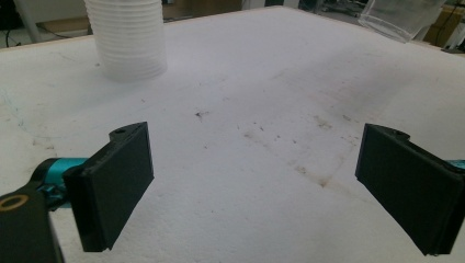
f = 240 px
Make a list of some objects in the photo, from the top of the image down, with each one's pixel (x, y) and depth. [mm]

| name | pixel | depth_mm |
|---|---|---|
| clear plastic container | [400, 21] | 206 |
| stacked clear plastic cups | [128, 34] | 226 |

